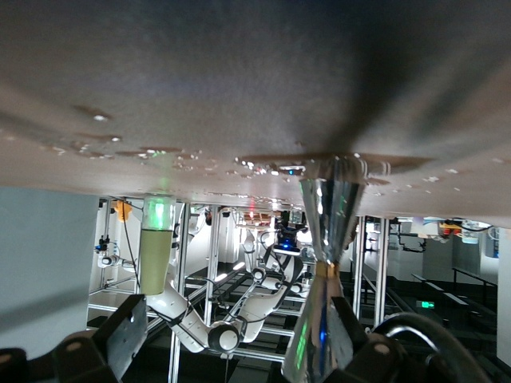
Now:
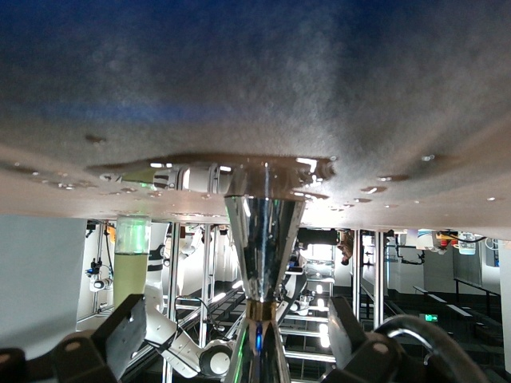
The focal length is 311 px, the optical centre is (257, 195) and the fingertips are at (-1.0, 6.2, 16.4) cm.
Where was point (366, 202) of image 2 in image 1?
[415, 188]
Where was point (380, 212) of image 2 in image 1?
[414, 198]
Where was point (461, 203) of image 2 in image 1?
[492, 191]
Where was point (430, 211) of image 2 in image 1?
[458, 197]
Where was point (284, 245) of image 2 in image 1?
[348, 220]
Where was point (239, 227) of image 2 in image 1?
[312, 204]
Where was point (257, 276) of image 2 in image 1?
[328, 243]
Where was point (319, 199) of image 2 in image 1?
[377, 184]
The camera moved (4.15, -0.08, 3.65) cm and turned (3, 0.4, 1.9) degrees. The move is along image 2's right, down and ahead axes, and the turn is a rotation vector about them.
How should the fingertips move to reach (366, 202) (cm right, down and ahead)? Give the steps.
In image 1: (415, 188)
Lens distortion: small
With the camera's turn undone = (415, 188) rotated by (-3, -0.4, -1.9) degrees = (412, 199)
Parallax in x = 412 − 366 = 46 px
Pixels from centre = 412 − 257 = 155 px
Depth = (focal length × move right − pixels from centre × move ahead) / parallax = (311 × 4.15 − 155 × 3.65) / 46 = (1290.65 − 565.75) / 46 = 724.9 / 46 = 15.8 cm
Right of the camera = (x − centre x) × depth / focal length = (366 − 257) × 15.8 / 311 = 5.5 cm
Down from the camera = (y − centre y) × depth / focal length = (202 − 195) × 15.8 / 311 = 0.4 cm
From the fingertips = (right, down, depth) − fingertips = (5.5, 0.4, 15.8) − (-1.0, 6.2, 16.4) = (6.5, -5.8, -0.6) cm
Is that point where the fingertips would close? no
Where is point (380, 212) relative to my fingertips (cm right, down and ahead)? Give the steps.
In image 1: (414, 198)
Lens distortion: small
With the camera's turn undone = (414, 198) rotated by (-3, -0.4, -1.9) degrees = (412, 209)
Parallax in x = 412 − 380 = 32 px
Pixels from centre = 412 − 257 = 155 px
Depth = (focal length × move right − pixels from centre × move ahead) / parallax = (311 × 4.15 − 155 × 3.65) / 32 = (1290.65 − 565.75) / 32 = 724.9 / 32 = 22.7 cm
Right of the camera = (x − centre x) × depth / focal length = (380 − 257) × 22.7 / 311 = 9.0 cm
Down from the camera = (y − centre y) × depth / focal length = (212 − 195) × 22.7 / 311 = 1.2 cm
From the fingertips = (right, down, depth) − fingertips = (9.0, 1.2, 22.7) − (-1.0, 6.2, 16.4) = (10.0, -5.0, 6.3) cm
Is that point where the fingertips would close? no
